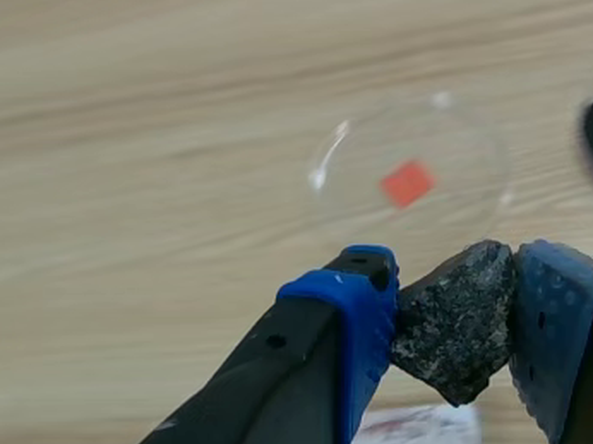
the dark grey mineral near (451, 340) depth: 12.6 centimetres
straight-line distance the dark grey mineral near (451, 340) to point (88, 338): 23.1 centimetres
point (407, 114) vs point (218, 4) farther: point (218, 4)
